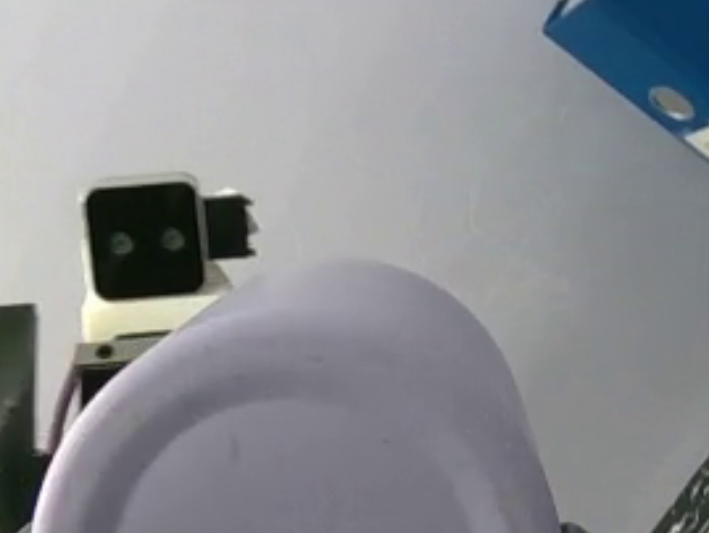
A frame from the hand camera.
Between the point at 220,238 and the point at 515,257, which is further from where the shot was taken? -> The point at 515,257.
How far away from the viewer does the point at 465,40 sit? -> About 78.0 cm.
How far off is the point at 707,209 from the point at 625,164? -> About 7.3 cm.
